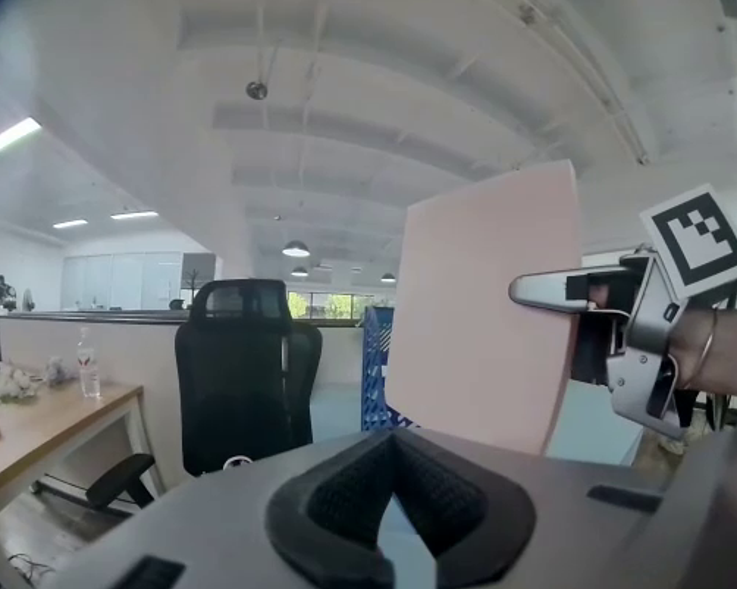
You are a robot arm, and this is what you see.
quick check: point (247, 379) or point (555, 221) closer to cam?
Point (555, 221)
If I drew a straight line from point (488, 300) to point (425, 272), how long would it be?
4.0 in
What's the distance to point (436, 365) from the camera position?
9.7 in
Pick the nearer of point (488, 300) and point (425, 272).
Point (488, 300)
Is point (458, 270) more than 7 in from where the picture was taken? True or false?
True
